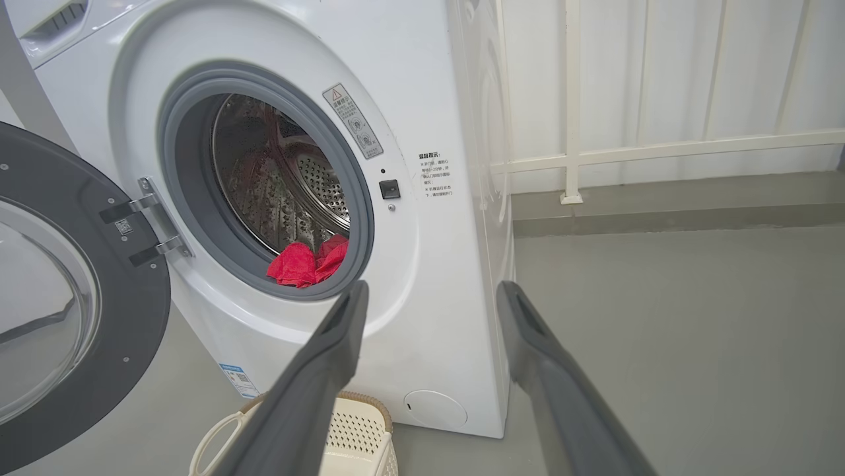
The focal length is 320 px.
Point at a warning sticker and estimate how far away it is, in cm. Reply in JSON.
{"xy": [338, 98], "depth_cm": 33.2}
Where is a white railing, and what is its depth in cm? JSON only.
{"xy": [576, 157], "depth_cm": 99.5}
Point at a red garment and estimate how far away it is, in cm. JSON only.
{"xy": [294, 270], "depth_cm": 52.0}
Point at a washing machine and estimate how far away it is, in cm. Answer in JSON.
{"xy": [271, 94], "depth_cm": 34.5}
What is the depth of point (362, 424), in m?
0.508
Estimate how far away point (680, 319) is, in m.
0.668
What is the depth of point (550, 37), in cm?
87.8
